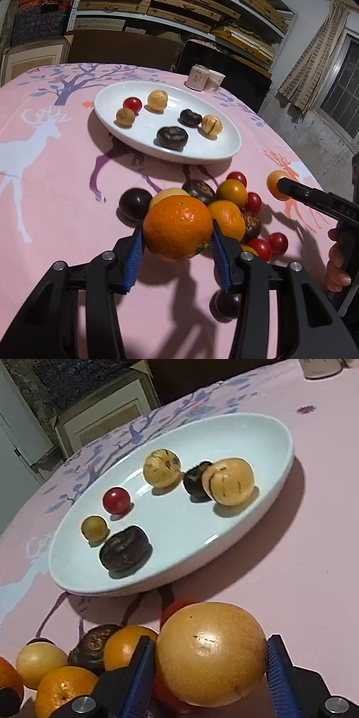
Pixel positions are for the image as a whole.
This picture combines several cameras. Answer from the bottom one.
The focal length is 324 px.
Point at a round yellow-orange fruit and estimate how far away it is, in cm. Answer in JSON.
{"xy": [212, 654], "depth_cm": 10.8}
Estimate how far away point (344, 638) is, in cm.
15.0
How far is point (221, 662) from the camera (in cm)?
10.7
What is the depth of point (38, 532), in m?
0.453
